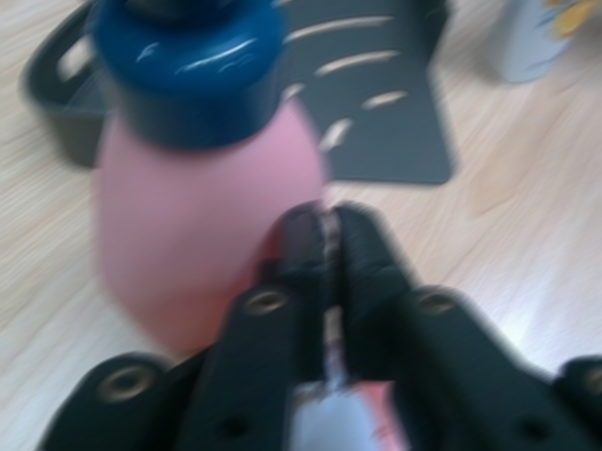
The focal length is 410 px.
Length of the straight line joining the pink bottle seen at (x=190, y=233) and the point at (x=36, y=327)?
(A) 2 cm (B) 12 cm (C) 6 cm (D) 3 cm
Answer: B
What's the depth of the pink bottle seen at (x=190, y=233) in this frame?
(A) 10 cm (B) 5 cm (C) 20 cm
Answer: A
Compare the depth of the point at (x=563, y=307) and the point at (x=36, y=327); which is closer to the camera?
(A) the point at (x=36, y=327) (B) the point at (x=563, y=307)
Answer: A
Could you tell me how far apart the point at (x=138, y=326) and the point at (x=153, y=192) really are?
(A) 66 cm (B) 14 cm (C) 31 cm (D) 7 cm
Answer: D
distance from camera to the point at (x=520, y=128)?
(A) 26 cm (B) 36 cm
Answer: A
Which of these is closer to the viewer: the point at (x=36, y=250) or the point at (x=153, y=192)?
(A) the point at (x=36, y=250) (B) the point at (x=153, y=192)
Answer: B
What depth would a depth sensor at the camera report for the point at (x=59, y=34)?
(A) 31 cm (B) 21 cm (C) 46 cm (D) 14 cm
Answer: B
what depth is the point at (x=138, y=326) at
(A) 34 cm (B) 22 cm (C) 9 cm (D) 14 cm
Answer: D
